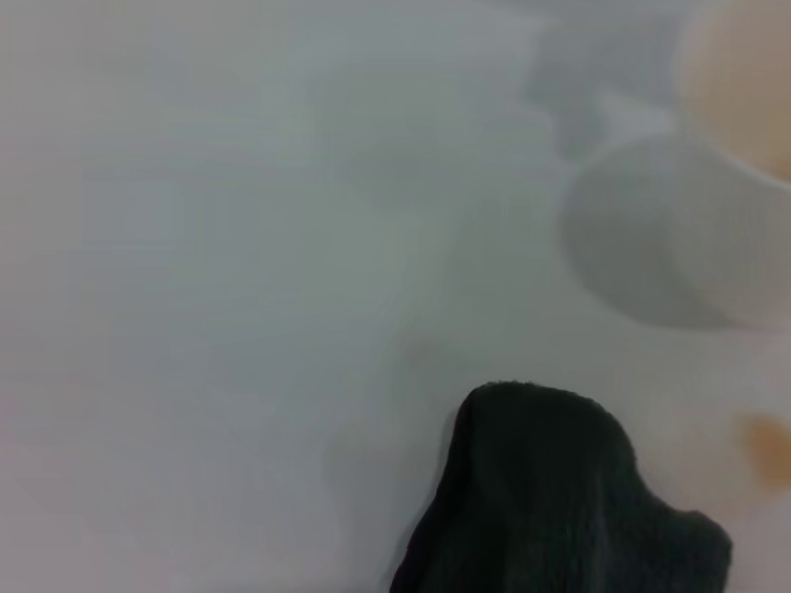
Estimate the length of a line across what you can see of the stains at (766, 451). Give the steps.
Real size: about 2.0 cm
Endpoints: (766, 416), (766, 489)
Size in the image = 489 - 416 = 73 px
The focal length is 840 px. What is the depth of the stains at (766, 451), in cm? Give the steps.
Distance from the camera = focal length * real size / size in the image = 840 * 2.0 / 73 = 23.0 cm
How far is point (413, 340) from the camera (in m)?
0.262
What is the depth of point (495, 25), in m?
0.321
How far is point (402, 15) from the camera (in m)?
0.330
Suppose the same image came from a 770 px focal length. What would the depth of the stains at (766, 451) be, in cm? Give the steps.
Distance from the camera = focal length * real size / size in the image = 770 * 2.0 / 73 = 21.1 cm
